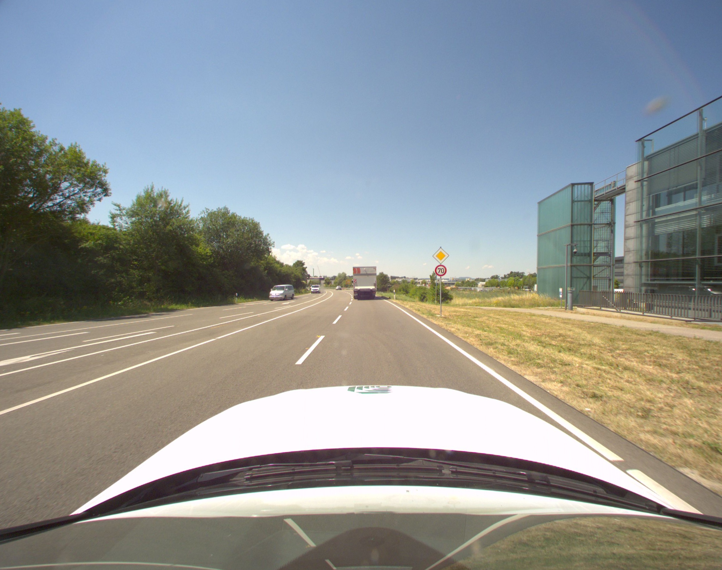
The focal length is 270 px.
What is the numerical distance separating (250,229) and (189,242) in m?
10.6

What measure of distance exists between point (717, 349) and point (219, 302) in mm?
33426

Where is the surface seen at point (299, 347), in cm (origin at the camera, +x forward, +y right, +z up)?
(664, -163, -155)

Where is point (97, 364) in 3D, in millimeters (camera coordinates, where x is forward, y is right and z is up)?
(5566, -5527, -1650)

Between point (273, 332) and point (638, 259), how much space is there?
18.7 metres

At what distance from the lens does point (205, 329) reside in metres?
10.2

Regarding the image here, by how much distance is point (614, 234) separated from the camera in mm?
22445

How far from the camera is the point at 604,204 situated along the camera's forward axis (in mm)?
22564

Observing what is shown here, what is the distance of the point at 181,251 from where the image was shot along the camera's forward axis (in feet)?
91.9

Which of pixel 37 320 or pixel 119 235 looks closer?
pixel 37 320

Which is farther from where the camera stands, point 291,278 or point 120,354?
point 291,278

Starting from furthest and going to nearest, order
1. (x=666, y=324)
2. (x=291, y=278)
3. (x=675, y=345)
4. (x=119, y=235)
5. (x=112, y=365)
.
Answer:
(x=291, y=278)
(x=119, y=235)
(x=666, y=324)
(x=675, y=345)
(x=112, y=365)

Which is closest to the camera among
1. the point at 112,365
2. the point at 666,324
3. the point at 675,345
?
the point at 112,365

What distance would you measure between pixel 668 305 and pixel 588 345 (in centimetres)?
1241

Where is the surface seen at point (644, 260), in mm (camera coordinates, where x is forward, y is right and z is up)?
(14592, 15057, 1217)

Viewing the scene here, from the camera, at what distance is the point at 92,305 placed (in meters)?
19.6

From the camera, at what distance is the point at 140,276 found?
25317 millimetres

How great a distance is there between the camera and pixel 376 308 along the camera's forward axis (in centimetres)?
1739

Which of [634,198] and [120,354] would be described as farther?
[634,198]

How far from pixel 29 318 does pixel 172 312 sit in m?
6.83

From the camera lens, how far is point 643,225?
15020mm

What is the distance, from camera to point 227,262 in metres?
37.0

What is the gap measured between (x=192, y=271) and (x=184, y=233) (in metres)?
8.47
